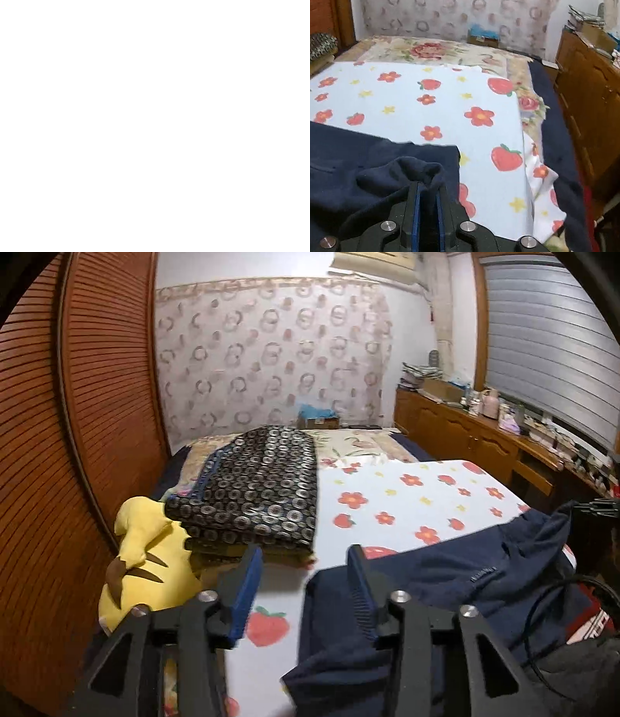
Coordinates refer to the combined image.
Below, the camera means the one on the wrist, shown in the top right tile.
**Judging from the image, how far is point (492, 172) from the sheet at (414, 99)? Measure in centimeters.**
It's about 20.8 centimeters.

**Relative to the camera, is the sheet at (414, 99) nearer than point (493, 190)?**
no

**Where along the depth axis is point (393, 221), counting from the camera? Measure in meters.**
Estimated at 0.073 meters.

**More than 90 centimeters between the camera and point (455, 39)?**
yes

